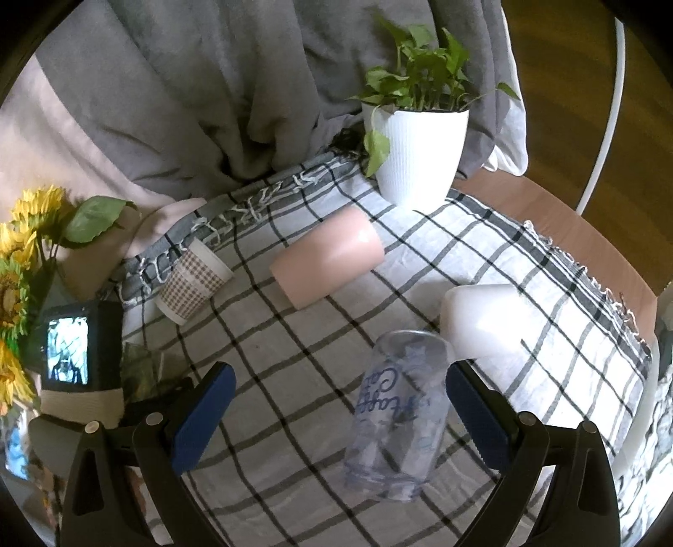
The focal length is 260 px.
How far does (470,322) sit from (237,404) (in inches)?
8.81

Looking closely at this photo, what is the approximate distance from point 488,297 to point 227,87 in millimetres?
395

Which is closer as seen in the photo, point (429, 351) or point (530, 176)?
point (429, 351)

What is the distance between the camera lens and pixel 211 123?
266 millimetres

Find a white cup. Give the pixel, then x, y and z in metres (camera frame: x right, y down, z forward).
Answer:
(484, 320), at (0.114, 0.025, 0.182)

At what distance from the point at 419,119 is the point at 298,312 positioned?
0.249 meters

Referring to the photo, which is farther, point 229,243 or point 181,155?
point 229,243

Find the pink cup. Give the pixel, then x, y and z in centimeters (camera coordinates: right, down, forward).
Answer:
(328,259), at (-1.1, -2.8, 24.4)

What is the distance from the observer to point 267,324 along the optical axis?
0.891ft

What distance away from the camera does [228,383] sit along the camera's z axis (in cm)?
9.8

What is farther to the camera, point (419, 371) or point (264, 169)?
point (264, 169)

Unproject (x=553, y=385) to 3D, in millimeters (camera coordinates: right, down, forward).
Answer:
(217, 97, 183)

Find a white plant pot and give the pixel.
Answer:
(421,152)

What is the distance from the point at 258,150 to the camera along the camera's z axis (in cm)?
36.0

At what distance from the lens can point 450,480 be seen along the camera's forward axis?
15.8 centimetres

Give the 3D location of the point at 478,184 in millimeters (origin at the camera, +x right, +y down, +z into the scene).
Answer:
(246, -185, 386)

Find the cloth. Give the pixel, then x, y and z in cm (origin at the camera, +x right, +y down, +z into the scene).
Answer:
[295, 358], at (-4.4, 6.7, 24.5)

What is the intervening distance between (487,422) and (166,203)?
486 mm

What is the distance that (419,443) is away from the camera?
0.443 feet

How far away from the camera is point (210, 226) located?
0.343 meters

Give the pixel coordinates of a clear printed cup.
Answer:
(400, 421)

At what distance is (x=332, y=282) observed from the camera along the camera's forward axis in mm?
259
